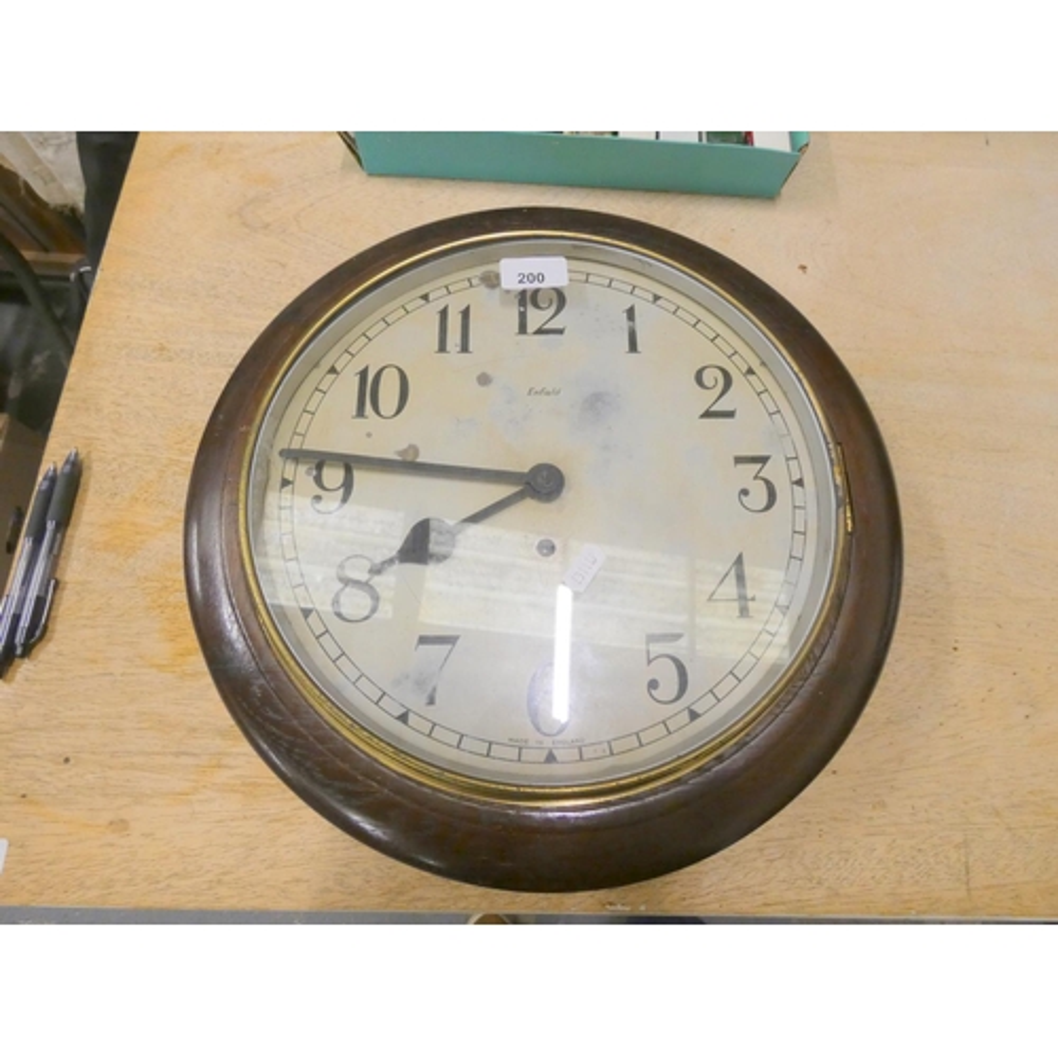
Query: Depth check: which is nearer the camera, the hour hand near (445, 534) or the green cardboard box near (578, 161)? Use a full sentence.
Result: Between the hour hand near (445, 534) and the green cardboard box near (578, 161), the one that comes first in depth is the hour hand.
Query: Estimate how far the hour hand near (445, 534) lies from the minute hand near (413, 466) in the physical scene. Use a full sentence.
Result: The distance separating the minute hand near (413, 466) and the hour hand near (445, 534) is roughly 1.7 inches.
Query: Estimate depth: the minute hand near (413, 466). Use a full sentence.
Result: Relative to the camera, the minute hand near (413, 466) sits at a depth of 25.6 inches.
Query: Say the depth of the spot at (684, 161). Use a full sentence.
Result: The image puts the spot at (684, 161) at a depth of 29.9 inches.
